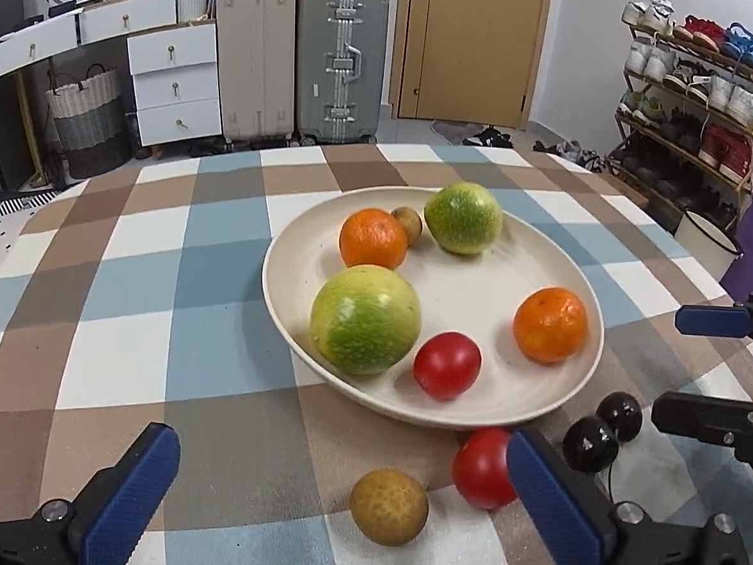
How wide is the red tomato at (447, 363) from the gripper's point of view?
Roughly 1.5 inches

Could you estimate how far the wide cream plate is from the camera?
Roughly 11.2 inches

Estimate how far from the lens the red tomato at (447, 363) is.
Roughly 7.9 inches

